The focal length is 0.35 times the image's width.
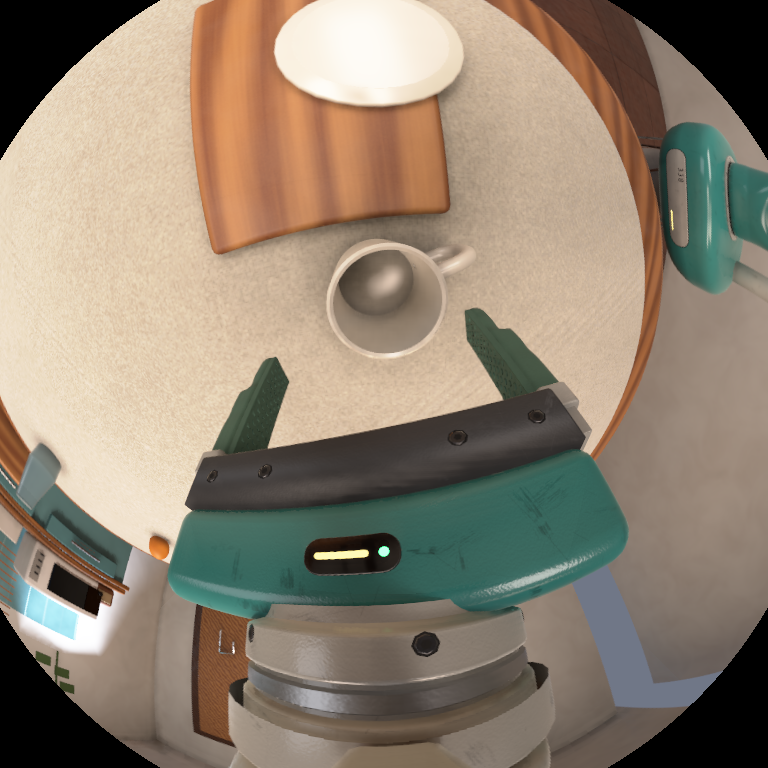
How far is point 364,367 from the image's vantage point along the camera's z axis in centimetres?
26.8

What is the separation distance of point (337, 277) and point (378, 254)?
0.253ft

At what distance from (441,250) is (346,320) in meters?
0.093

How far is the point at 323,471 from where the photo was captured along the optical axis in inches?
2.40

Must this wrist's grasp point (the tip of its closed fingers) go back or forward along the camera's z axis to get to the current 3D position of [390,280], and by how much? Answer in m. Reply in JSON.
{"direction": "forward", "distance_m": 0.065}

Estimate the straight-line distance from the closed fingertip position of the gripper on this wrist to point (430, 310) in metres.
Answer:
0.058

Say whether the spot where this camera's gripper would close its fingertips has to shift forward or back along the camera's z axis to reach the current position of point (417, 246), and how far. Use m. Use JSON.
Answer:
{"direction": "forward", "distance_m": 0.056}

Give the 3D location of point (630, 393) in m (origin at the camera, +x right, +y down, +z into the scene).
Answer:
(0.529, 0.020, 0.402)

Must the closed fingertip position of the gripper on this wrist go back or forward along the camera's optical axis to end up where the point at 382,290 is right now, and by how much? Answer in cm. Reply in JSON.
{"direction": "forward", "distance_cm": 6.9}

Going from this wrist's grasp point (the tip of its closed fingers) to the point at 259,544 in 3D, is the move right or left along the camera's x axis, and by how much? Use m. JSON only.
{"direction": "left", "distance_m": 0.019}

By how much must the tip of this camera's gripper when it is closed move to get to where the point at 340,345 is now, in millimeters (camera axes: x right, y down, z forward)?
(-34, -15, 100)

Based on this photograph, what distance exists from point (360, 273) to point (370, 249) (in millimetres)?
76

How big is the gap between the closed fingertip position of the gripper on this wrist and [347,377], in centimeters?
12.6

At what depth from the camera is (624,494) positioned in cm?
159.7

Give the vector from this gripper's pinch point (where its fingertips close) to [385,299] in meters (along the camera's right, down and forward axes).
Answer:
(0.009, -0.052, 0.074)

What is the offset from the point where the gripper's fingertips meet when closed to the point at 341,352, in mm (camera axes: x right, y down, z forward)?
(-33, -9, 104)

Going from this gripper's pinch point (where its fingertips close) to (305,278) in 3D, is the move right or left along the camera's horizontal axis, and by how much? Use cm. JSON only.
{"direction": "left", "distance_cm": 5.9}

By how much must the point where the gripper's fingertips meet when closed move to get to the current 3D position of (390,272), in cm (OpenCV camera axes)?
(1.3, -7.2, 6.1)

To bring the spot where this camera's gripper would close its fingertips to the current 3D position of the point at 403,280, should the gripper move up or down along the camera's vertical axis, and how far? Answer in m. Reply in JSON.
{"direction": "up", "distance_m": 0.067}

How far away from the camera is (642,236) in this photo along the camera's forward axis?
21.4 centimetres
